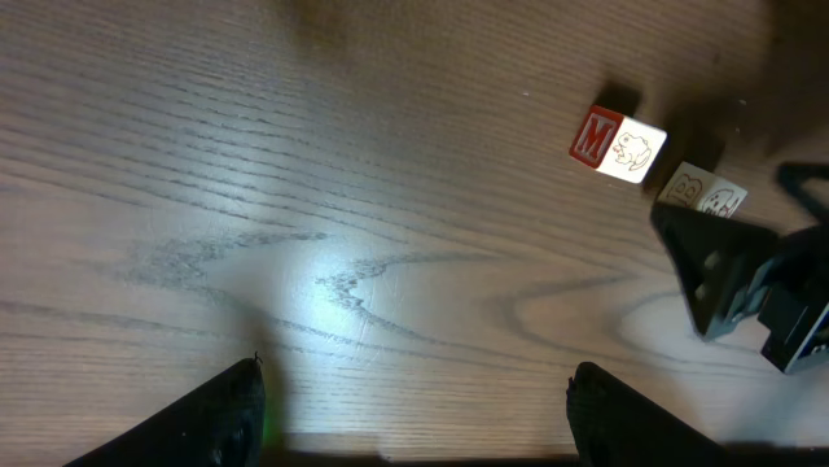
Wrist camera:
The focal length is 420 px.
Judging from the image, the block seen at (x=617, y=143) is about 0.041 m long.
From the image, the width of the block seen at (x=617, y=143) is estimated at 0.029 m.
